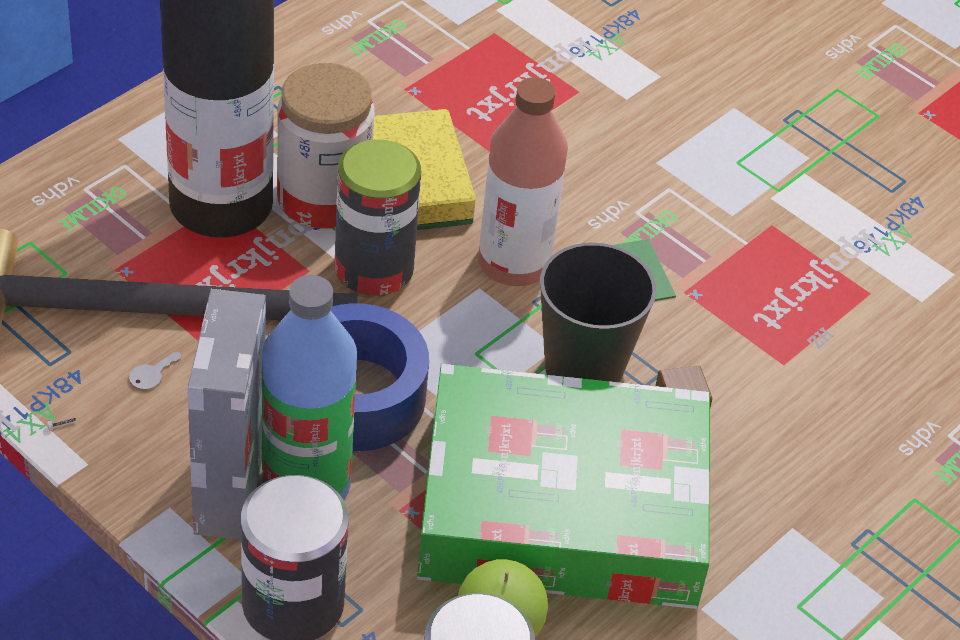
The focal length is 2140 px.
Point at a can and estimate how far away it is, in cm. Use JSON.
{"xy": [293, 558], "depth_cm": 144.9}
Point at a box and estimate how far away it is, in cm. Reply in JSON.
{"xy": [570, 484], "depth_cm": 157.2}
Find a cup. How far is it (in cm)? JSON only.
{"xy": [593, 299], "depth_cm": 171.5}
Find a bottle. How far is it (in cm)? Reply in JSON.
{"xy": [523, 188], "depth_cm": 169.5}
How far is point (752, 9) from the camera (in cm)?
204.4
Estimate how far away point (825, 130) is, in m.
1.94
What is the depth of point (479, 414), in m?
1.61
